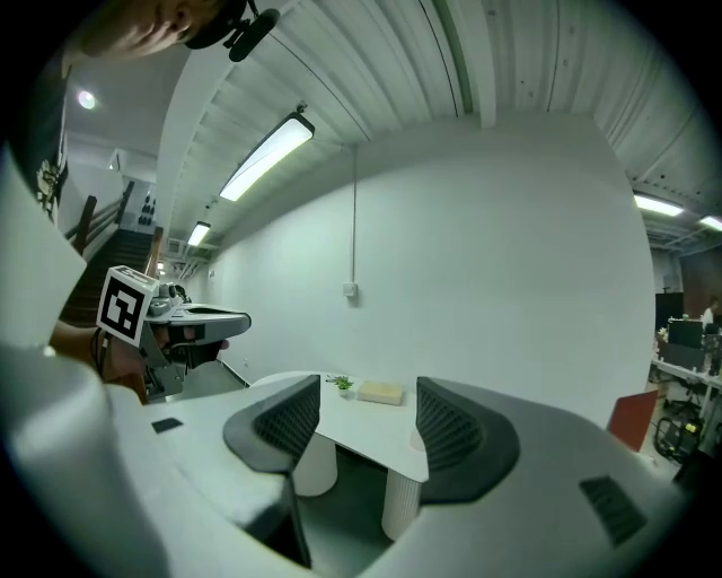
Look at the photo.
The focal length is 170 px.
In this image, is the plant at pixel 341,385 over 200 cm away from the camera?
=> no
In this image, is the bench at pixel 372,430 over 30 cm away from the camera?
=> yes
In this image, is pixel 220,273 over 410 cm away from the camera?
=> no
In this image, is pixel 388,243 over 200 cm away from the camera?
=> no
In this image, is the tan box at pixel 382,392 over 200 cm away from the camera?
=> no
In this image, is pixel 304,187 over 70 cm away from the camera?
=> yes
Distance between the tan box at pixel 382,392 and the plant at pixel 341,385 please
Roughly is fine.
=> 22 cm
